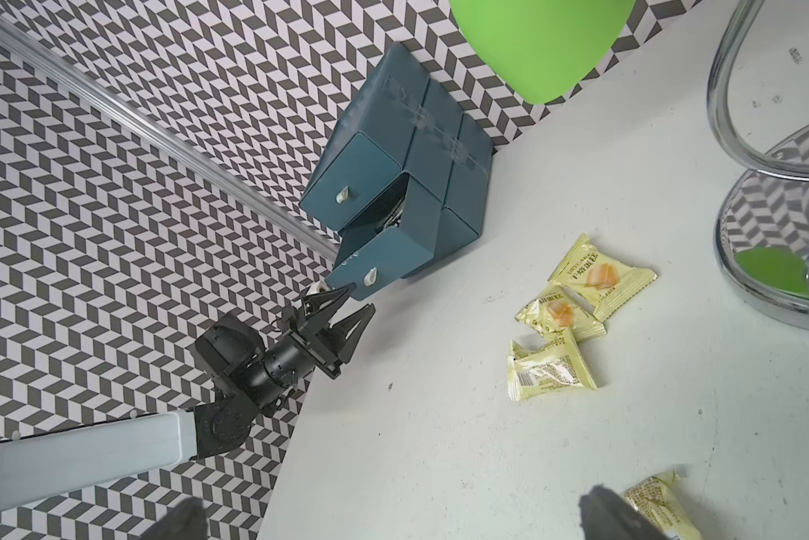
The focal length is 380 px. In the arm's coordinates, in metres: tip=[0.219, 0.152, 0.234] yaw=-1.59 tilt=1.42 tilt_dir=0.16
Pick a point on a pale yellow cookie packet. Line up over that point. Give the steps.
Pale yellow cookie packet: pixel (551, 313)
Going straight down, the gripper lands: below the picture
Error right in the picture ≈ -0.001 m
Error up in the picture ≈ 0.213 m
Picture right, in the arm's axes = (cos(yaw), sin(yaw)) = (cos(-1.59), sin(-1.59)) = (-0.019, -1.000)
Picture up, in the arm's axes = (-sin(yaw), cos(yaw)) = (1.000, -0.019)
Move = error right * picture right + error up * picture up = -0.001 * (-0.019, -1.000) + 0.213 * (1.000, -0.019) = (0.213, -0.003) m
Target = tip + move = (0.219, 0.152) + (0.213, -0.003) = (0.432, 0.149) m
Distance to move = sqrt(0.213^2 + (-0.003)^2) = 0.213 m
Lined up before the move (within 0.02 m)? 0.213 >= 0.02, so no
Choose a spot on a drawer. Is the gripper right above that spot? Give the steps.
Drawer: pixel (382, 252)
Going straight down, the gripper lands: below the picture
Error right in the picture ≈ -0.143 m
Error up in the picture ≈ 0.392 m
Picture right, in the arm's axes = (cos(yaw), sin(yaw)) = (cos(-1.59), sin(-1.59)) = (-0.019, -1.000)
Picture up, in the arm's axes = (-sin(yaw), cos(yaw)) = (1.000, -0.019)
Move = error right * picture right + error up * picture up = -0.143 * (-0.019, -1.000) + 0.392 * (1.000, -0.019) = (0.395, 0.136) m
Target = tip + move = (0.219, 0.152) + (0.395, 0.136) = (0.614, 0.288) m
Distance to move = sqrt(0.395^2 + 0.136^2) = 0.418 m
Lined up (within 0.02 m)? 0.418 >= 0.02, so no
